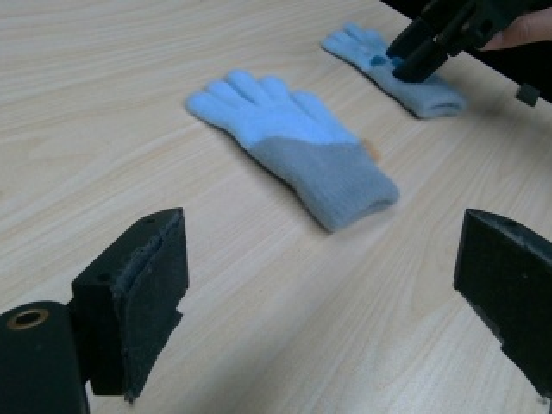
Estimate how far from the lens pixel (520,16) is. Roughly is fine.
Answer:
That's 0.26 m.
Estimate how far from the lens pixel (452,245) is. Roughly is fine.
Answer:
That's 0.21 m.
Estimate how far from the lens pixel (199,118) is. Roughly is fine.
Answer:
That's 0.22 m.
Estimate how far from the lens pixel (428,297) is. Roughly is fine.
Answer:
That's 0.18 m.
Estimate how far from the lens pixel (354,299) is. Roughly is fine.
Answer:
That's 0.17 m.
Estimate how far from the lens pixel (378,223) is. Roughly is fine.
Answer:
That's 0.21 m.
